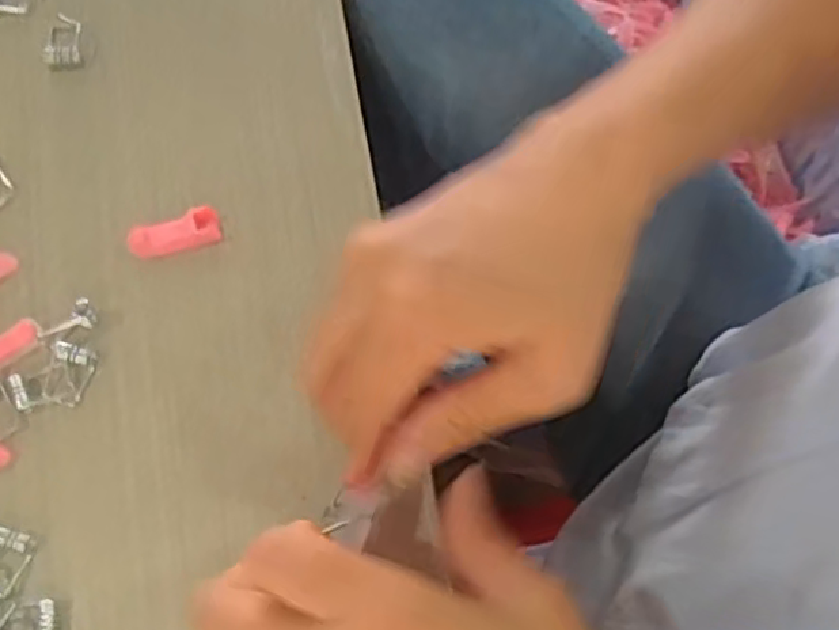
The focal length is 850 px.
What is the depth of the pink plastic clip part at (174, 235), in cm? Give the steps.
Endpoints: (127, 247), (221, 221)
Actual size ≈ 3.7 cm
Size in the image = √((221 - 127)² + (247 - 221)²) = 98 px
Depth = focal length × actual size / size in the image = 850 × 3.7 / 98 = 32.1 cm
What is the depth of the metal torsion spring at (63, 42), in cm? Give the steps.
Endpoints: (60, 13), (60, 70)
Actual size ≈ 2.4 cm
Size in the image = 70 - 13 = 57 px
Depth = focal length × actual size / size in the image = 850 × 2.4 / 57 = 35.8 cm
